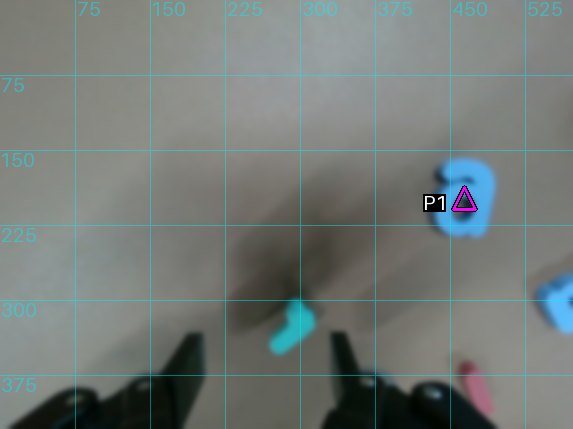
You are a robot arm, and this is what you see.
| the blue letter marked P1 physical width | 2.5cm |
